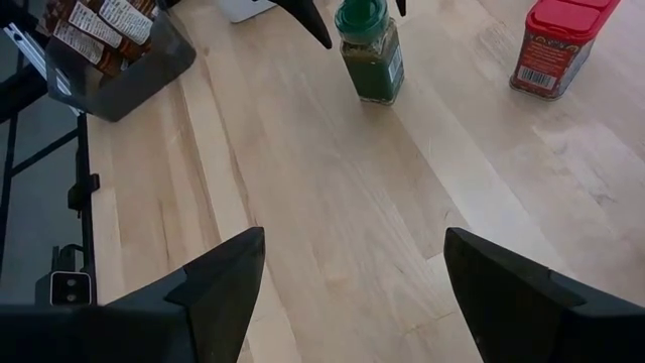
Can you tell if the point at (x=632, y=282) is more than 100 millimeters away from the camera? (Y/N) Y
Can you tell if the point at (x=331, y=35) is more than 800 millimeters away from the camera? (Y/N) N
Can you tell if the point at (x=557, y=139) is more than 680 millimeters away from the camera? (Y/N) N
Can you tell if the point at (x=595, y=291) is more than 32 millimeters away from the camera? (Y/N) Y
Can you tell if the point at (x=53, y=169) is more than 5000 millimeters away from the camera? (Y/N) N
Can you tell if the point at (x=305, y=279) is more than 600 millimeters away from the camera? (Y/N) N
